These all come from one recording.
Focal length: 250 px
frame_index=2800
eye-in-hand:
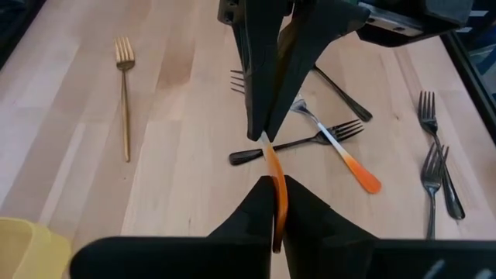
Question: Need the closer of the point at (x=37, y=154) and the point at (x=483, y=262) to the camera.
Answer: The point at (x=483, y=262).

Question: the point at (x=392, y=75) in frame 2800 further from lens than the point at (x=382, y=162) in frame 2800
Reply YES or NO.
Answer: YES.

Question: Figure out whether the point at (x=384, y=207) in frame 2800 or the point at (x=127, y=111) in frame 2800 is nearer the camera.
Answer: The point at (x=384, y=207) in frame 2800.

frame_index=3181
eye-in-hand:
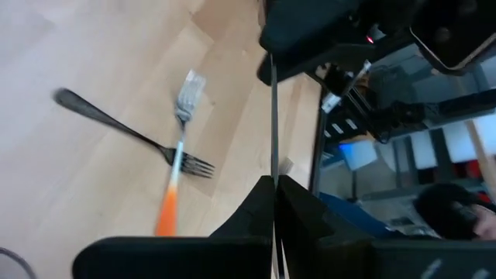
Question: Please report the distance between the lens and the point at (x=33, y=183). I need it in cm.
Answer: 20 centimeters.

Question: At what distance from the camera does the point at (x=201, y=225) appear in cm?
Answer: 30 centimeters.

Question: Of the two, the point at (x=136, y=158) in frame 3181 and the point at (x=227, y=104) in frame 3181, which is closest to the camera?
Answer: The point at (x=136, y=158) in frame 3181.

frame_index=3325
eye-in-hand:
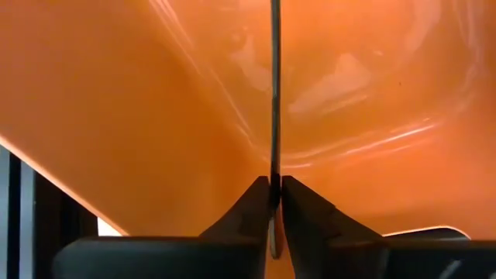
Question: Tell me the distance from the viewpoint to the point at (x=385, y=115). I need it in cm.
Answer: 13 centimeters.

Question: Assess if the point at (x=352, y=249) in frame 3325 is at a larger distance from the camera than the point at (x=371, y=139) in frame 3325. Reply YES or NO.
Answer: NO.

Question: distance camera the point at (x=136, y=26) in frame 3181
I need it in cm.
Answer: 31 centimeters.

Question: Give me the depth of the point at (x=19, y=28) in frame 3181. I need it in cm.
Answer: 23 centimeters.

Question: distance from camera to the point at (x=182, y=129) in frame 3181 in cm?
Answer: 32 centimeters.

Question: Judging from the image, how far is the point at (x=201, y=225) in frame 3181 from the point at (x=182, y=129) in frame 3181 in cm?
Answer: 12 centimeters.

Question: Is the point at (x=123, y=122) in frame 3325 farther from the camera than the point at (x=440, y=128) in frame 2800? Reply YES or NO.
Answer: NO.

